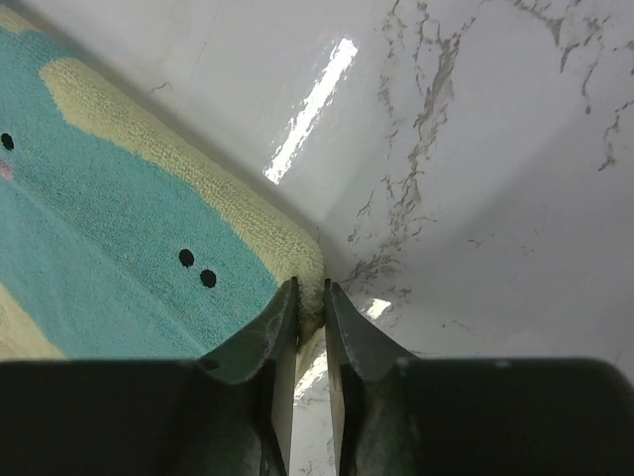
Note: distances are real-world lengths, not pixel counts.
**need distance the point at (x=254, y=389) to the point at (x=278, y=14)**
I get 11.8 centimeters.

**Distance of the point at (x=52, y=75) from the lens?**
That's 15.7 centimeters.

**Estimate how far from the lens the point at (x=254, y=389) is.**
Roughly 6.6 centimeters.

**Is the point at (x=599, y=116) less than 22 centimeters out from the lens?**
yes

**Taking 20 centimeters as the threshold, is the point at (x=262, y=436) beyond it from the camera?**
no

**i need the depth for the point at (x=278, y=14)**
About 12.8 centimeters from the camera.

